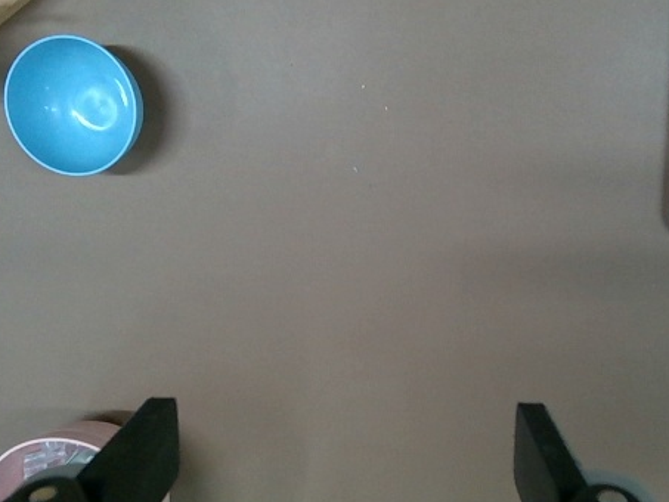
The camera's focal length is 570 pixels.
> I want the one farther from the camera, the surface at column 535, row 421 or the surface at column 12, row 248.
surface at column 12, row 248
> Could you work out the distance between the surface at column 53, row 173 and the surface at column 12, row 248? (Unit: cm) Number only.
10.3
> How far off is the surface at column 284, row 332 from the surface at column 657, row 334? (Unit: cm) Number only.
40.9
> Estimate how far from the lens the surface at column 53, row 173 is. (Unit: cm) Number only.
64.7
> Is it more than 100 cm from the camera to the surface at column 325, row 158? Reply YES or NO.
NO
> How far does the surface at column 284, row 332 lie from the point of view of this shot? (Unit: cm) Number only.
65.5
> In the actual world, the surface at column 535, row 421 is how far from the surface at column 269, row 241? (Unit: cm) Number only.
51.2
